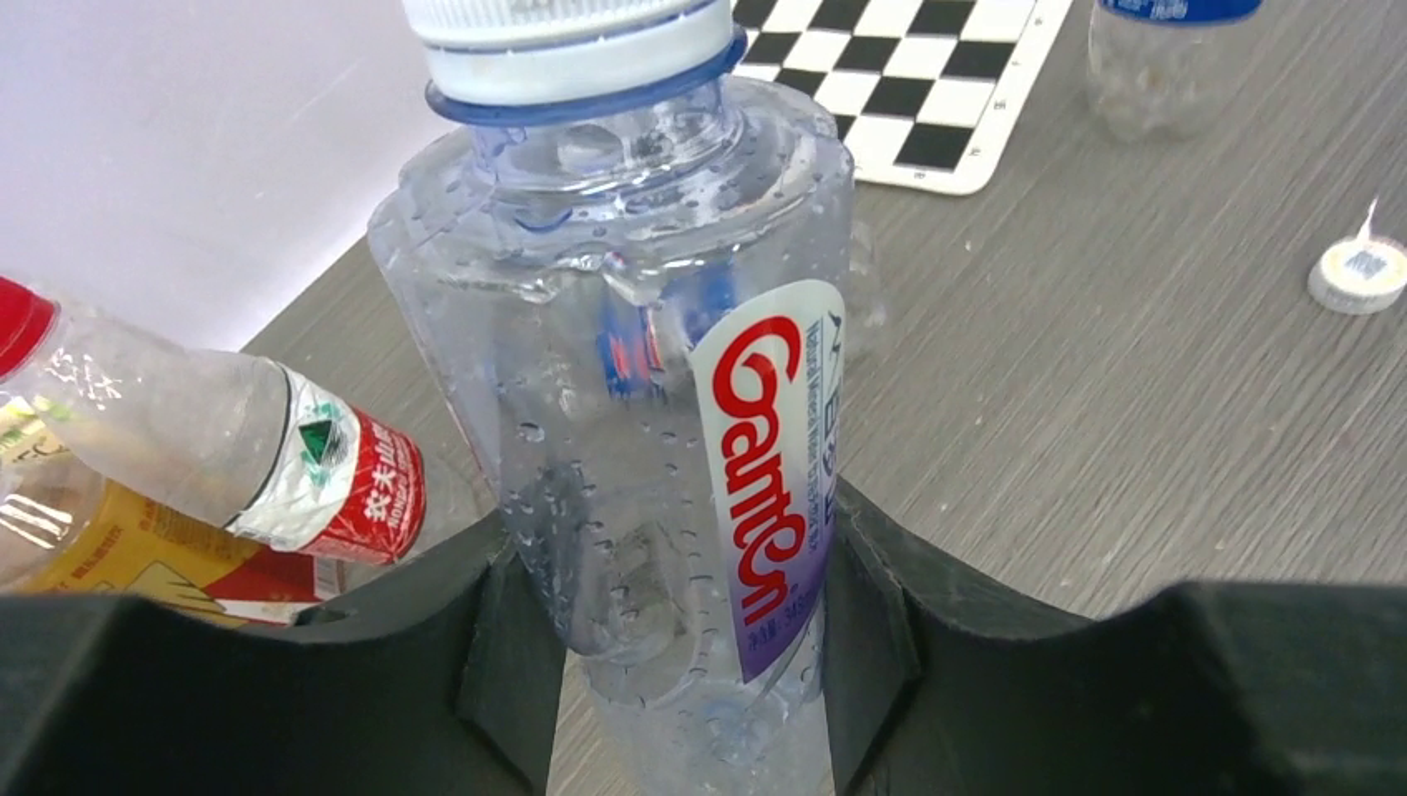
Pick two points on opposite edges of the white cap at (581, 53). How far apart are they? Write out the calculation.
Physical span ≈ 2.6 cm
Endpoints: (428, 53), (717, 53)
Apparent span = 717 − 428 = 289 px
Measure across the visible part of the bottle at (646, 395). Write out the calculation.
Physical span ≈ 4.4 cm
Endpoints: (443, 386), (836, 404)
Apparent span = √((836 − 443)² + (404 − 386)²) = 393 px
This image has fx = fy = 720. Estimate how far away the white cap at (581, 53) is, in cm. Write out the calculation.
Depth = focal length × physical span / apparent span = 720 × 2.6 / 289 = 6.5 cm
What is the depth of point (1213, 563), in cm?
27.0
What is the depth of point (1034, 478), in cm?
30.7
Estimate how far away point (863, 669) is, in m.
0.090
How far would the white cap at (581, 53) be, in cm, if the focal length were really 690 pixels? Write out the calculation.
Depth = focal length × physical span / apparent span = 690 × 2.6 / 289 = 6.2 cm
